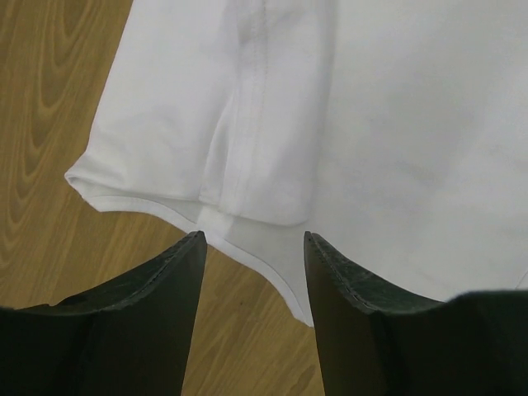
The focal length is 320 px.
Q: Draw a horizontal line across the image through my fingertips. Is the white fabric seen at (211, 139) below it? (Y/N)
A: N.
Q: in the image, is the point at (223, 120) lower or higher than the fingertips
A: Higher.
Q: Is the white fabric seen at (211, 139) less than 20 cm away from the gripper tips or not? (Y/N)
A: Y.
